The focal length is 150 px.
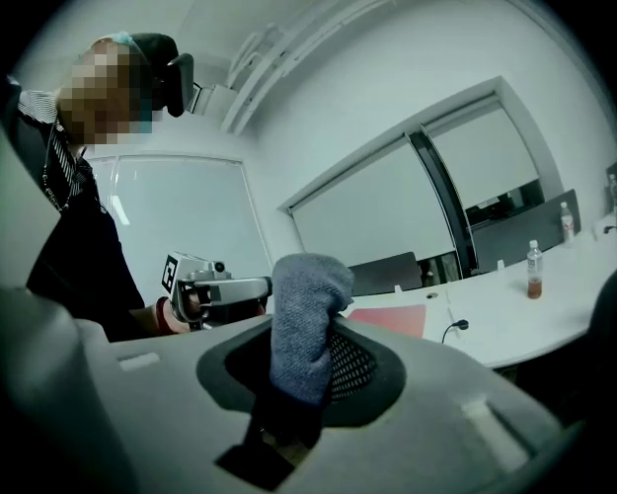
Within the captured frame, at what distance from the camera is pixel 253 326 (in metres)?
0.08

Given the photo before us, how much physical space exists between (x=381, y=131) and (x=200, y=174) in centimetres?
137.0

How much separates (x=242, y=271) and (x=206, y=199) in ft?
2.11

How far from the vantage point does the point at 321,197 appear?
1180mm

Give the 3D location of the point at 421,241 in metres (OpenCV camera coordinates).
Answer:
(0.714, -0.031, 0.815)

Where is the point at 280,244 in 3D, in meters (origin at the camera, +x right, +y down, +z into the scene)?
(-0.264, -0.023, 1.404)

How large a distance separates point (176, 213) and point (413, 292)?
1.65 metres

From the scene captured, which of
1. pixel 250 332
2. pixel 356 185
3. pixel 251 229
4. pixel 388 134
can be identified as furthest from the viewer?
pixel 251 229

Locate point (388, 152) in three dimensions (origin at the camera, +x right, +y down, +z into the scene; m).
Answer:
(0.542, -0.636, 0.832)

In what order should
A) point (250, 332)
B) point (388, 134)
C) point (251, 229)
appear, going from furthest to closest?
point (251, 229) > point (388, 134) > point (250, 332)

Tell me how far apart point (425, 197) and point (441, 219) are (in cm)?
17.1

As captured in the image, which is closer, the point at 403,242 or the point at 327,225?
the point at 403,242

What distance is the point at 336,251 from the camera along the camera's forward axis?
1176 millimetres

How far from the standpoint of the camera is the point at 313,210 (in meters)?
1.24

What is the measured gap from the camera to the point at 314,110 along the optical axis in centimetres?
95.3

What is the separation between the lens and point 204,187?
1.01 m

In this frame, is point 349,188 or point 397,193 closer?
point 397,193

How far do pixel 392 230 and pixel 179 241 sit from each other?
145.0cm

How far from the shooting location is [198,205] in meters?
0.96

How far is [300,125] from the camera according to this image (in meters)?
1.06

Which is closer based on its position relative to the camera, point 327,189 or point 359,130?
point 359,130

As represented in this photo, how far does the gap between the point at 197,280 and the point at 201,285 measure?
0.02m

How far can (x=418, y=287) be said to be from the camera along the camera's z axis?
764 millimetres
